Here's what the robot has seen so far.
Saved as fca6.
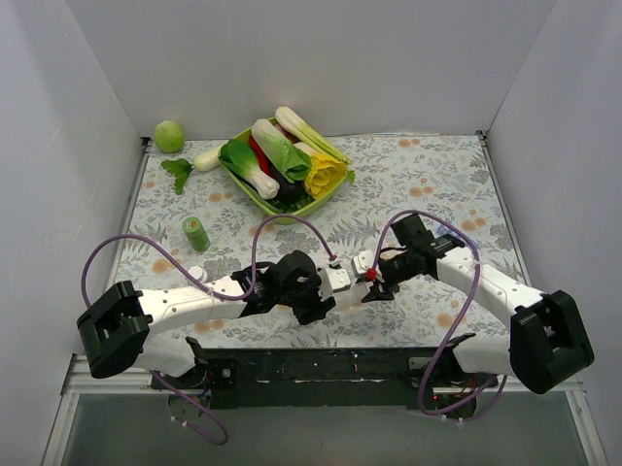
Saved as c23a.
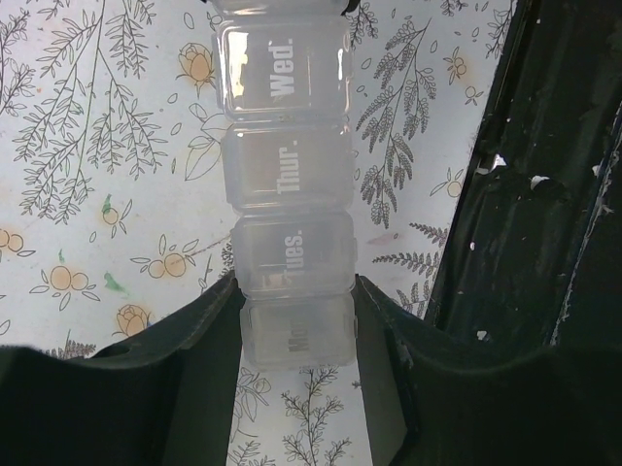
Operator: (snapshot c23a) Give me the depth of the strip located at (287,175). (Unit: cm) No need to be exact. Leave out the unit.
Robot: 12
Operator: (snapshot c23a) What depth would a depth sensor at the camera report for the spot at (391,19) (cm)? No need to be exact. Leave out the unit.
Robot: 20
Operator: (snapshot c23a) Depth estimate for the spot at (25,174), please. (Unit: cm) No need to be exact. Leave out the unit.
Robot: 19
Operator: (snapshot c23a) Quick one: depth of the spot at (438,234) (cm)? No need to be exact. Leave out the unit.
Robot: 21
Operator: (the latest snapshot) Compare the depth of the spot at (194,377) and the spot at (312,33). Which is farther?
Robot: spot at (312,33)
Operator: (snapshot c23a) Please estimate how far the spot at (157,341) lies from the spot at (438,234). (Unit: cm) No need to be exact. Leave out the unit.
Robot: 17
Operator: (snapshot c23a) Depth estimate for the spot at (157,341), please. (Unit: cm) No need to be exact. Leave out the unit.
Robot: 8
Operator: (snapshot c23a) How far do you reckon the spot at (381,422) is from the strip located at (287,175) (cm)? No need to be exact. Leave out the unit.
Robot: 7
